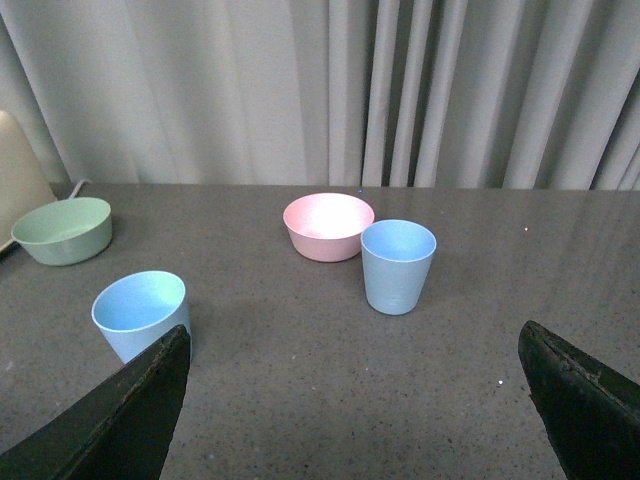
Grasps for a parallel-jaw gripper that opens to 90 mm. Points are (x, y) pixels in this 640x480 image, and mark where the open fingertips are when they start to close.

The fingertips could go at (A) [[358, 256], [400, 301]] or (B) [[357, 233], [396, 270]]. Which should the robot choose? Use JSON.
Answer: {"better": "A", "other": "misses"}

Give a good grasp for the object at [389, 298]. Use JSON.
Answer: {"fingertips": [[352, 272], [436, 284]]}

